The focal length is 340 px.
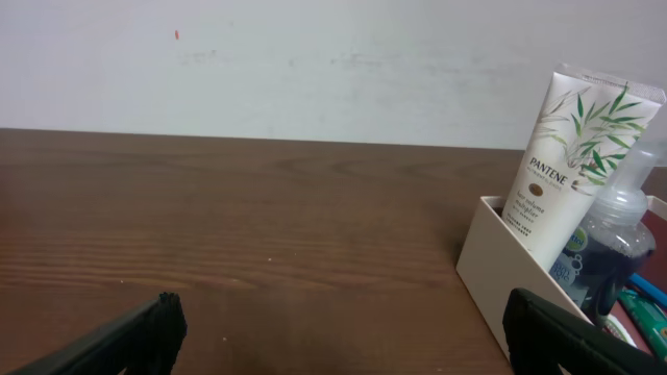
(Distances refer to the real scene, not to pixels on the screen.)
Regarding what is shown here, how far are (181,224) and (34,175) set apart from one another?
24.4 cm

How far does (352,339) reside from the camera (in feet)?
0.902

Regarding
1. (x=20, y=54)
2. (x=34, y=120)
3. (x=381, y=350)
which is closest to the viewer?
(x=381, y=350)

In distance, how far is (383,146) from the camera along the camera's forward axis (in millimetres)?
621

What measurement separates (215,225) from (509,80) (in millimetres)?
531

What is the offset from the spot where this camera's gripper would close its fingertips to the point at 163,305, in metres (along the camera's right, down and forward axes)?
(-0.043, -0.004, -0.011)

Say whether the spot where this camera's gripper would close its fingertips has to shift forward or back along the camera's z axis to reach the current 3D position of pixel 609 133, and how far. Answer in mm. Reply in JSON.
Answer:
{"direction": "forward", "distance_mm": 121}

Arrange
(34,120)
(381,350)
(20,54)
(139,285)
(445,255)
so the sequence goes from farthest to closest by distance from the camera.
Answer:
(34,120)
(20,54)
(445,255)
(139,285)
(381,350)

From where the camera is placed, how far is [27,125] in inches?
22.30

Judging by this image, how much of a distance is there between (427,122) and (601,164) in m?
0.405

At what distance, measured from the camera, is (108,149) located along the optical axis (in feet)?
1.735

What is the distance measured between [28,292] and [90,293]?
0.050m

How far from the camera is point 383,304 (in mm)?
308

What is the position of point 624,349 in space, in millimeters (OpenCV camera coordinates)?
(55, 31, 64)

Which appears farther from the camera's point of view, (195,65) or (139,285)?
(195,65)

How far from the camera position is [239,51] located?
0.528 meters

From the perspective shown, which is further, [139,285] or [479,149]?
[479,149]

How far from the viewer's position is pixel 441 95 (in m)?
0.588

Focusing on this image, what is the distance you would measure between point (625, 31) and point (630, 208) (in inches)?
18.94

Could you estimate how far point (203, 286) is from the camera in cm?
30.9

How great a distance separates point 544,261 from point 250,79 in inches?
18.88

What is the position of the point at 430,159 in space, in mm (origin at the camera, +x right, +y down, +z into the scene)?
(163, -49, 587)

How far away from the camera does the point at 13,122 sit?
0.563 m

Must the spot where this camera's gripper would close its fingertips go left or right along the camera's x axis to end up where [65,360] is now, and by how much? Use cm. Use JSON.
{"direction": "left", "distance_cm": 4.9}

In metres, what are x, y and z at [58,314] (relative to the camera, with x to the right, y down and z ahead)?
(-0.227, 0.103, 0.274)

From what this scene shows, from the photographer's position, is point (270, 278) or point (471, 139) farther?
point (471, 139)

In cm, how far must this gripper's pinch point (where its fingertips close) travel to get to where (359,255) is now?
27.2
